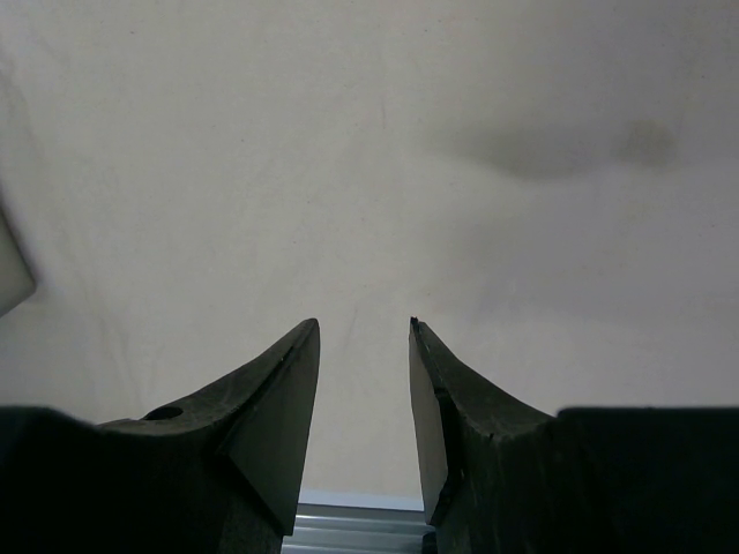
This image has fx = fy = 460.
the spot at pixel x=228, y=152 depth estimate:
9 in.
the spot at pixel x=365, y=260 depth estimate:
10 in.
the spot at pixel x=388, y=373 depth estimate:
12 in.
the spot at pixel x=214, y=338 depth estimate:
11 in.
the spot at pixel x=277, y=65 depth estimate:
8 in.
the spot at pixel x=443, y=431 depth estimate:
3 in.
